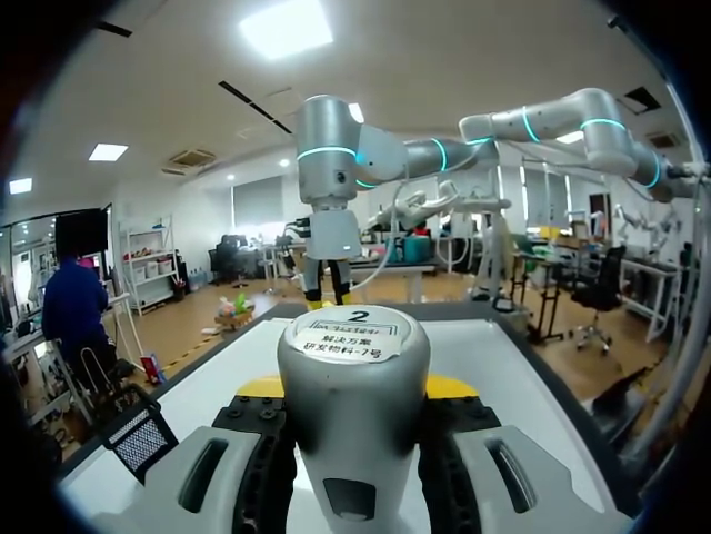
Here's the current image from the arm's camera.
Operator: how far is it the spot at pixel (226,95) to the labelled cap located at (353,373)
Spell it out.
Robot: Two hundred ninety-one centimetres.
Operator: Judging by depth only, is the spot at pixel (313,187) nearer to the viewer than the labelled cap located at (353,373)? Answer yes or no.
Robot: No.
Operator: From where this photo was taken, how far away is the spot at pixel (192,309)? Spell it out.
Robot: Three hundred four centimetres.
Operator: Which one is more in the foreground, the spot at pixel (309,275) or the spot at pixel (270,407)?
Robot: The spot at pixel (270,407).
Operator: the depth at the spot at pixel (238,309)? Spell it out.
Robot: Two hundred thirty-seven centimetres.
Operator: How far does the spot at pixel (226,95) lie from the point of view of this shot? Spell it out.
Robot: One hundred sixty-five centimetres.
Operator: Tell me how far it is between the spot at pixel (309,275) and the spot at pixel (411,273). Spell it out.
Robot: One hundred fifteen centimetres.
